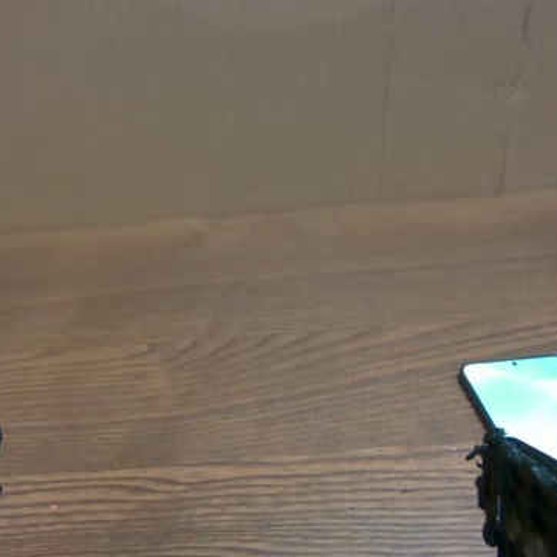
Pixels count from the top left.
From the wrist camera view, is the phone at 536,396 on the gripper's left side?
No
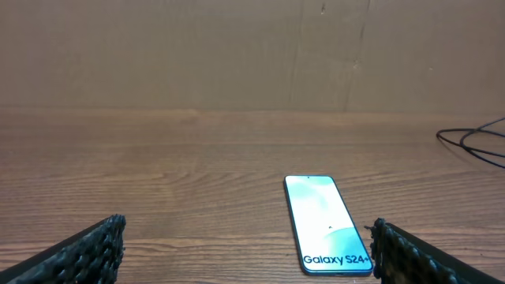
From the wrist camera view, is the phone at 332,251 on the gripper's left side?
No
